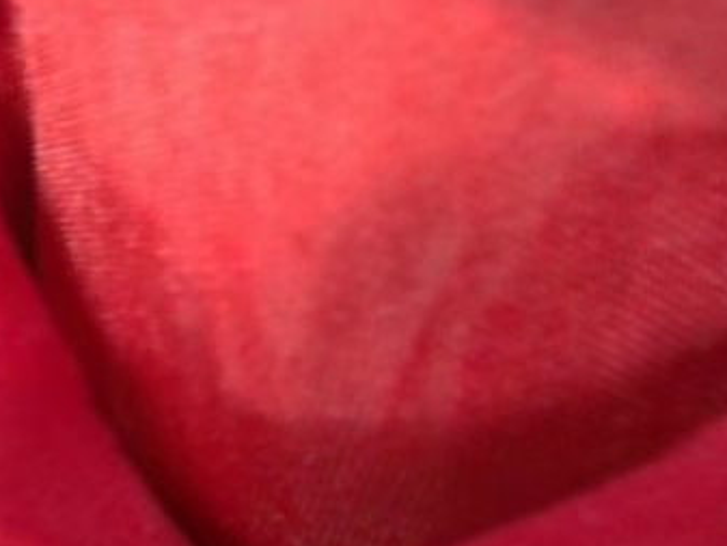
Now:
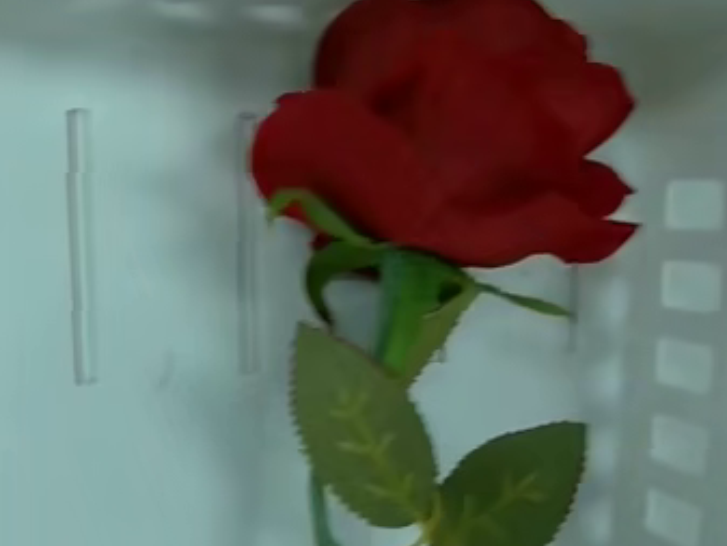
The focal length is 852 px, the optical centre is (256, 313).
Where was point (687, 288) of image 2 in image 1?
out of view
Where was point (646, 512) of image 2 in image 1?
out of view
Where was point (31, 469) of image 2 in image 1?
out of view
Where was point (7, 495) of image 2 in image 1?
out of view
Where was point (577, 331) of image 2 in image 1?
out of view
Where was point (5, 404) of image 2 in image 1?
out of view
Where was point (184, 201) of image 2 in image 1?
out of view
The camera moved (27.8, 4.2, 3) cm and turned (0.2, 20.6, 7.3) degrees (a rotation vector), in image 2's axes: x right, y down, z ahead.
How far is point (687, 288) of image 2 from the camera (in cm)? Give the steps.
Same point in image 1: out of view, so can't triangulate
Depth by eye ≈ 25.8 cm
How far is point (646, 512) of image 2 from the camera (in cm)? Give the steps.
Same point in image 1: out of view, so can't triangulate
Depth by eye ≈ 27.7 cm
